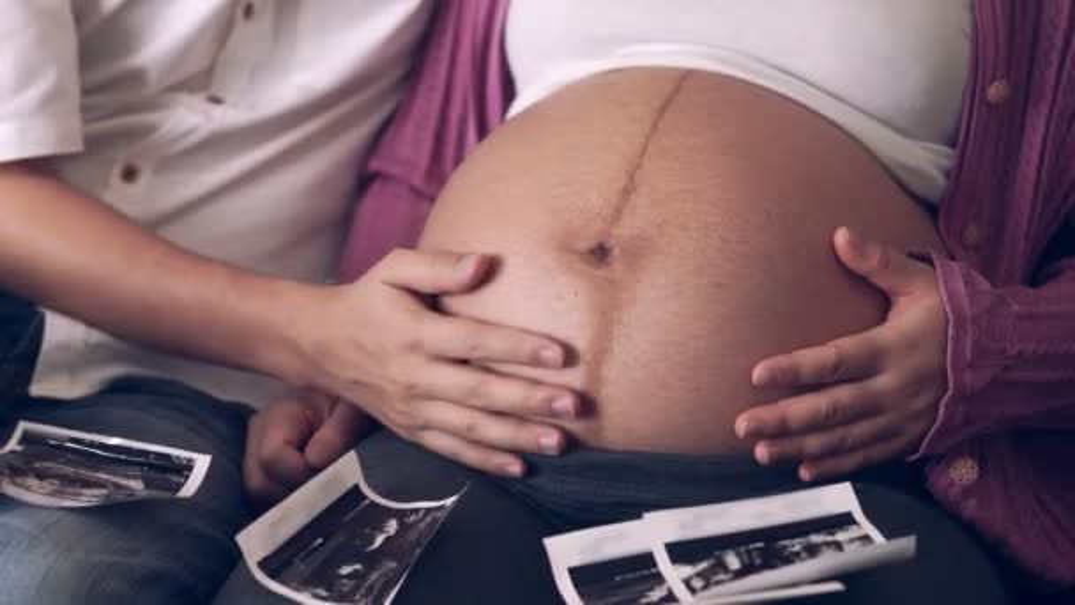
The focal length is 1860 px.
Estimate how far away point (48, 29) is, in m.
0.92
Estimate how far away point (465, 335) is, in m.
0.88
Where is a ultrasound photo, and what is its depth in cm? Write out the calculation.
Location: (762, 549)
Opposite edges: (676, 566), (865, 529)
Apparent size = sqrt((865 - 676)^2 + (566 - 529)^2) = 193 px
Physical size ≈ 8.5 cm
Distance from the camera = focal length * physical size / apparent size = 1860 * 8.5 / 193 = 81.9 cm
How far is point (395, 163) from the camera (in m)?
1.08
